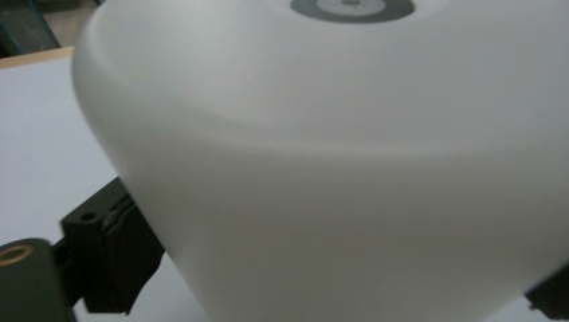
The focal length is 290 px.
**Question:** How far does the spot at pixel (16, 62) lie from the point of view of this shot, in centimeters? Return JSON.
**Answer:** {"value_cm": 34}

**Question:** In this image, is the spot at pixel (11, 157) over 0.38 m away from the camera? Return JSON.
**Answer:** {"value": false}

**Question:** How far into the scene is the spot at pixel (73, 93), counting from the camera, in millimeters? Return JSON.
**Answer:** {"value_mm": 259}

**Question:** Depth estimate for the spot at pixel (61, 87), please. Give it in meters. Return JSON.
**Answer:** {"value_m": 0.26}

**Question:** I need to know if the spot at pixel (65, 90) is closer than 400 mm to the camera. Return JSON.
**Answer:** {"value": true}

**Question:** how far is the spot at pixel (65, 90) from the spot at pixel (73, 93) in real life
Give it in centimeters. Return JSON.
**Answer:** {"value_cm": 1}

